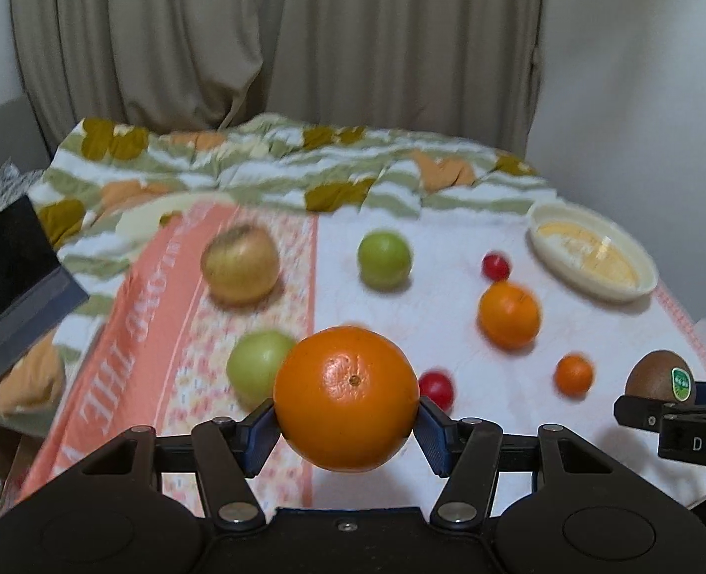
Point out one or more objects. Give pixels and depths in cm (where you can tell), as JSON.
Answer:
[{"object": "dark laptop", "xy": [4, 283]}, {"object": "patterned quilt", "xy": [298, 169], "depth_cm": 101.3}]

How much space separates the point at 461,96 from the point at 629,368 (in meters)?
1.475

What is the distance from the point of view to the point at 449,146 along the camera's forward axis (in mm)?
1267

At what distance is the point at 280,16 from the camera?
3.618ft

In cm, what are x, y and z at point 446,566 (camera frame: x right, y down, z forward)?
(1.5, 4.3, 4.5)

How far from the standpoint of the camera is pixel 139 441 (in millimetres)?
82

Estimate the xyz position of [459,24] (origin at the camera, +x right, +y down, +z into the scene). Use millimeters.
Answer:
(423, -1069, 1176)

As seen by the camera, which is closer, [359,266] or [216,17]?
[359,266]

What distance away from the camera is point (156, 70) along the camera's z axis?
43.02 inches

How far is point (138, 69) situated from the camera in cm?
106.1

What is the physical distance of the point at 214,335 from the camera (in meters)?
0.298

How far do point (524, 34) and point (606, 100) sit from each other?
0.518 metres

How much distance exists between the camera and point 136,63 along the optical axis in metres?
1.044

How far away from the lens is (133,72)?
106.2 cm

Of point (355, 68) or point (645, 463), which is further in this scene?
point (355, 68)

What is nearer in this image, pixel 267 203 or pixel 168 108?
pixel 267 203

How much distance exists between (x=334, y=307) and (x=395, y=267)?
0.214ft

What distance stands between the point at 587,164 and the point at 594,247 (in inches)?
32.86
